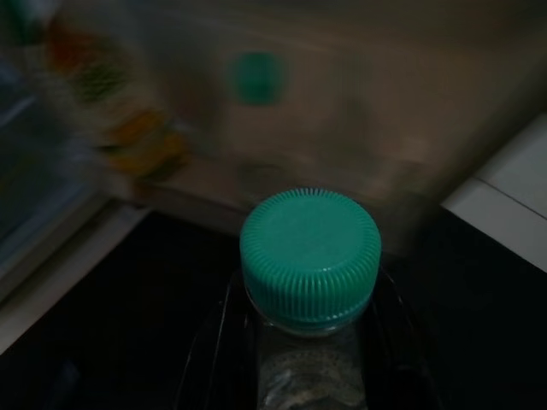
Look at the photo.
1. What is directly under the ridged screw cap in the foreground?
a clear bottle neck
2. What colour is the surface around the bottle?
black
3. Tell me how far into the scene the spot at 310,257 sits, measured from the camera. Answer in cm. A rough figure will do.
7 centimeters from the camera.
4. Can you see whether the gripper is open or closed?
No, the gripper's fingers can't be made out clearly enough to tell.
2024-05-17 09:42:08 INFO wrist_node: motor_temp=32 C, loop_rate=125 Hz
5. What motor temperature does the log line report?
The log line reports a motor temperature of 32 C.
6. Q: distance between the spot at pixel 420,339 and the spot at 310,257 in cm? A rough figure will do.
Roughly 3 centimeters in a straight line.
